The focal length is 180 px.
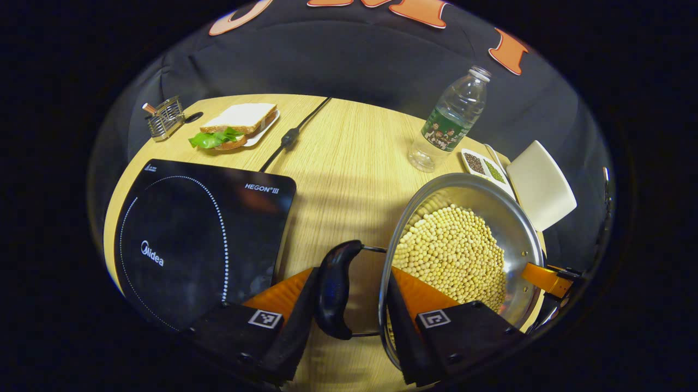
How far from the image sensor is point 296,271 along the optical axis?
14.1cm

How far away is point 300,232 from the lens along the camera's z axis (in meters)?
0.165

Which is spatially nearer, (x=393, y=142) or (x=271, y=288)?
(x=271, y=288)

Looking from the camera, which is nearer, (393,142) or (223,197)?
(223,197)

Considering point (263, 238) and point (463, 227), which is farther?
point (463, 227)

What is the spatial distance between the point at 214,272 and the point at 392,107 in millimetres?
526

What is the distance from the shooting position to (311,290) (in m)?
0.101

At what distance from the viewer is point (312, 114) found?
29.2 centimetres

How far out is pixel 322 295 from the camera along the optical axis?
99mm

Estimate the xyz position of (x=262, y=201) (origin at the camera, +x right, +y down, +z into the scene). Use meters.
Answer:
(-0.075, 0.003, 0.137)

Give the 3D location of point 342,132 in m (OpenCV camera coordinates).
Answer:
(-0.012, -0.129, 0.281)

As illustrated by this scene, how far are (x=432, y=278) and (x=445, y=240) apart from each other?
2.17 inches

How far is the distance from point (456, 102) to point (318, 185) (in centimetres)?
22.0

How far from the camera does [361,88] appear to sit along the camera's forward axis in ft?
1.213

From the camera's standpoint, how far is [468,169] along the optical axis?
0.935 ft

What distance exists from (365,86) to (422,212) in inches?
15.55

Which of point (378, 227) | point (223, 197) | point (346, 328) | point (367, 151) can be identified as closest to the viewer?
point (346, 328)

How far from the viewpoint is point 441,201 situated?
18.7 cm

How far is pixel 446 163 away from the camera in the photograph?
0.293 meters

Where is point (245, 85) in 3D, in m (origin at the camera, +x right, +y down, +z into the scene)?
(-0.318, -0.394, 0.348)

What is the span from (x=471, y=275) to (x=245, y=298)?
23.8cm

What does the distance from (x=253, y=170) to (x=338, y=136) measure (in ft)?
0.493

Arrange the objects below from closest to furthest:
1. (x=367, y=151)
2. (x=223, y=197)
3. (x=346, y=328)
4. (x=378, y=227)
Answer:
(x=346, y=328) → (x=223, y=197) → (x=378, y=227) → (x=367, y=151)
